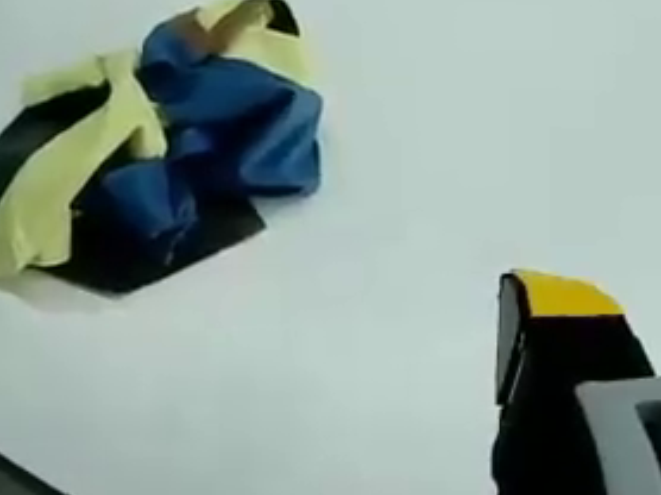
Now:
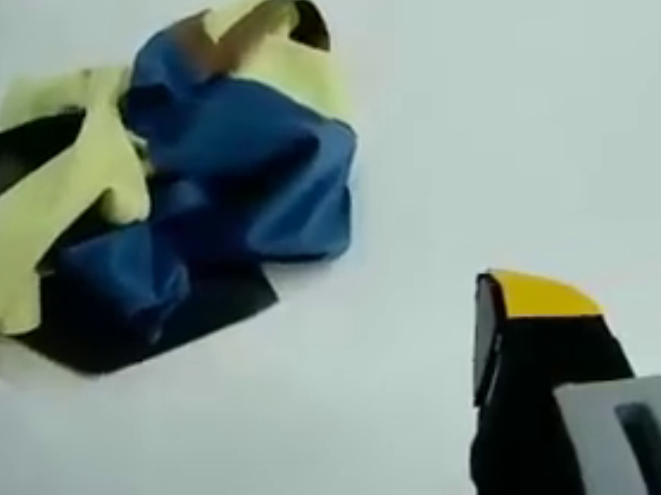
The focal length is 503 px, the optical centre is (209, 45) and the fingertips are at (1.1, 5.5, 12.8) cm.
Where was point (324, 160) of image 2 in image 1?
[296, 115]
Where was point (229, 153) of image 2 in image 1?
[223, 109]
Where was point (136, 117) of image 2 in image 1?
[150, 85]
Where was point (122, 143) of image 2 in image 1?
[143, 101]
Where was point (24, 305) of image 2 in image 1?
[58, 240]
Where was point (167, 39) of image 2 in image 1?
[168, 29]
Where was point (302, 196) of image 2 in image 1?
[281, 142]
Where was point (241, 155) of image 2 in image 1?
[234, 109]
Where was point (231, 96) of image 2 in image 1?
[222, 70]
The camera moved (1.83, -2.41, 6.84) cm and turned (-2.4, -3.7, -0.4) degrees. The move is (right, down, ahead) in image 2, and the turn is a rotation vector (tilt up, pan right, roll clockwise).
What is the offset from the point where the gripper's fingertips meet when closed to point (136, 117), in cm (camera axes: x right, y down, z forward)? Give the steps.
Same point in image 1: (150, 85)
Lens distortion: small
With the camera's turn undone = (150, 85) rotated by (2.4, 3.7, 0.4) degrees = (183, 63)
Shift in y = 63 - 117 = -54 px
Pixels from centre = 63 - 45 = 18 px
Depth = (focal length × move down - pixels from centre × move ahead) / shift = (503 × (-2.41) - 18 × 6.84) / (-54) = (-1212.23 - 123.12) / (-54) = -1335.35 / (-54) = 24.7 cm
Right of the camera = (x - centre x) × depth / focal length = (136 - 209) × 24.7 / 503 = -3.6 cm
Down from the camera = (y - centre y) × depth / focal length = (117 - 45) × 24.7 / 503 = 3.5 cm
From the fingertips = (right, down, depth) - fingertips = (-3.6, 3.5, 24.7) - (1.1, 5.5, 12.8) = (-4.7, -2.0, 11.9) cm
Would closing now pinch that exact spot? no
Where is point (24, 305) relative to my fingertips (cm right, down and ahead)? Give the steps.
Same point in image 1: (58, 240)
Lens distortion: too large to triangulate
Depth ≈ 20.9 cm
Right of the camera ≈ -9.0 cm
Down from the camera ≈ 12.7 cm
From the fingertips = (right, down, depth) - fingertips = (-9.0, 12.7, 20.9) - (1.1, 5.5, 12.8) = (-10.1, 7.2, 8.1) cm
Would closing now pinch that exact spot? no
